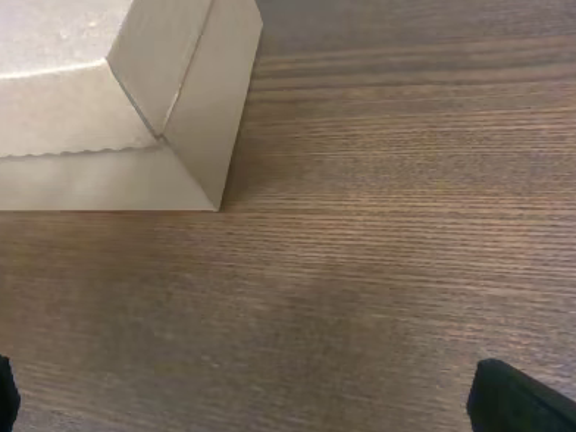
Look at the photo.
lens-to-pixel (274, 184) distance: 9.2 inches
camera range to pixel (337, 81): 10.1 inches
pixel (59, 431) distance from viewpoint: 7.8 inches
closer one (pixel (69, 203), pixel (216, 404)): pixel (216, 404)
